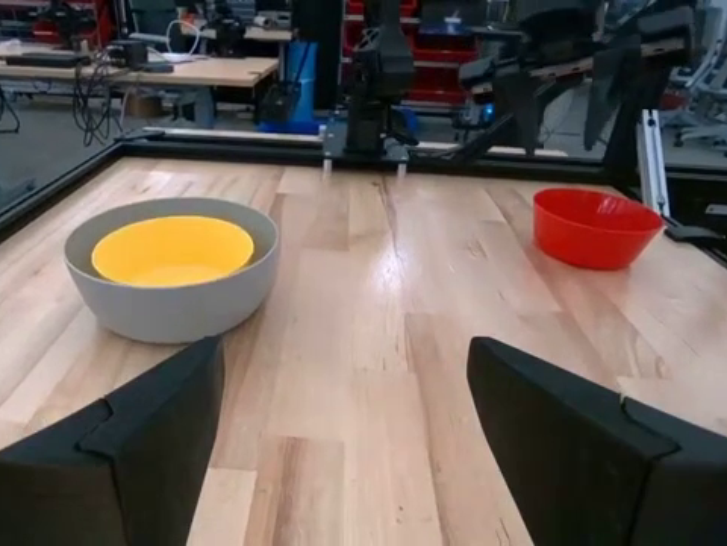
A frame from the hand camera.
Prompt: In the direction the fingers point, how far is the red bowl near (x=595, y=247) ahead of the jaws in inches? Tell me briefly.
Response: About 13.7 in along the axis.

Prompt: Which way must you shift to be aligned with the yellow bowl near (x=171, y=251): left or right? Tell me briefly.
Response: Left.

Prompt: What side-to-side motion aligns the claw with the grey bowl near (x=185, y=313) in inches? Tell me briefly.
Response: That's 3.6 in to the left.

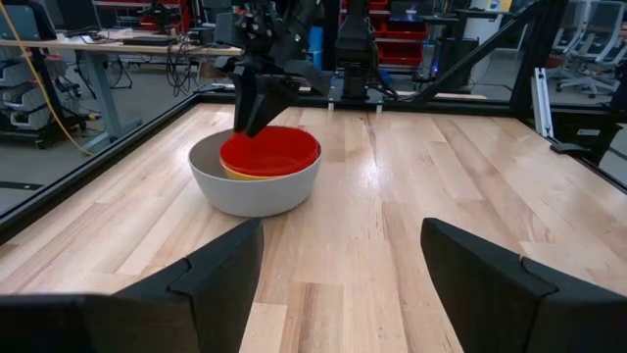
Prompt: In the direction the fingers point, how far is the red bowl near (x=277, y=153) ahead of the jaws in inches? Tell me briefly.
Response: About 12.2 in along the axis.

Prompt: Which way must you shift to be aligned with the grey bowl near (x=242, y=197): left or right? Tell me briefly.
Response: Left.

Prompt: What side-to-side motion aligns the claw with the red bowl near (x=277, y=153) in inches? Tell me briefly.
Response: That's 2.5 in to the left.

